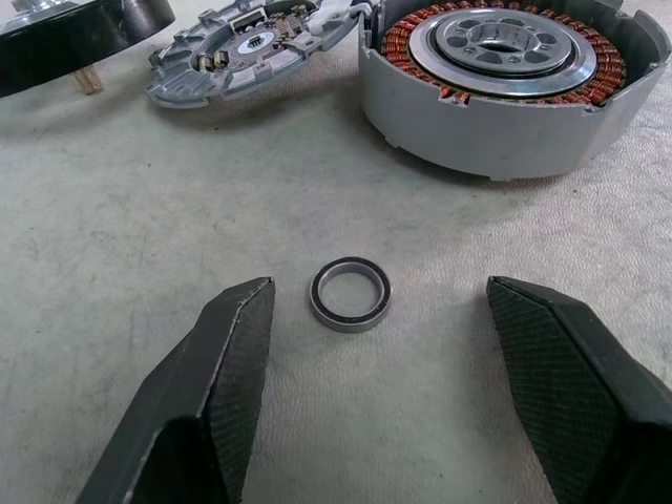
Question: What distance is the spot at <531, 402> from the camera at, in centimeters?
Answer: About 8.3 cm

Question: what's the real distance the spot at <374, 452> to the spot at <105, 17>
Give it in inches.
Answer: About 5.7 in

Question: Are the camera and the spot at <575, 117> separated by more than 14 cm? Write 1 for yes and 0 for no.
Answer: 0

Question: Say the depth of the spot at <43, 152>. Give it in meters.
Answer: About 0.144 m

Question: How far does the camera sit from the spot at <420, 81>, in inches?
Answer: About 4.3 in

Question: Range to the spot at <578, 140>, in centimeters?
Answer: About 10.9 cm

